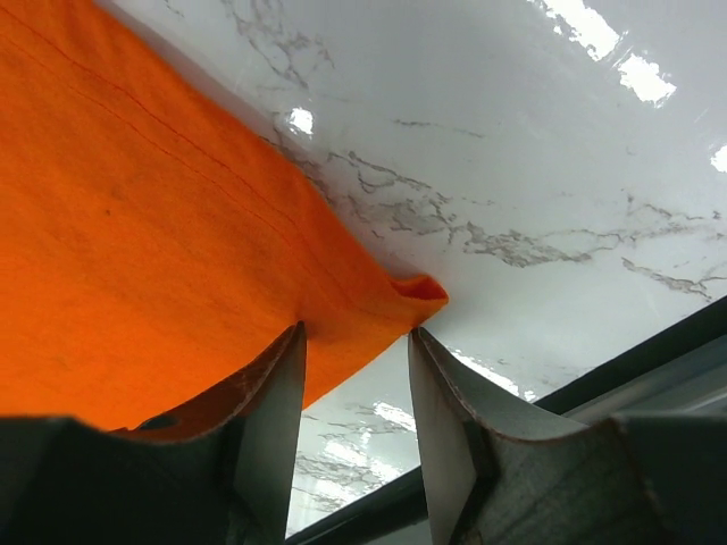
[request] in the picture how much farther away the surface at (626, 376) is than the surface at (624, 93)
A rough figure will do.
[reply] 61 mm.
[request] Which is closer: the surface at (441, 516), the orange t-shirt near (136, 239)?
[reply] The surface at (441, 516).
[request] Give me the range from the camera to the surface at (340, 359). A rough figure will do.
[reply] 159 mm.
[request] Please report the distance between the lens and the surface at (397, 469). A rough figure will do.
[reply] 213 mm.
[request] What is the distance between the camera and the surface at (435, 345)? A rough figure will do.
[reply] 121 mm.
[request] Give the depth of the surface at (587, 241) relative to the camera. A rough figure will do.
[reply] 119 mm.
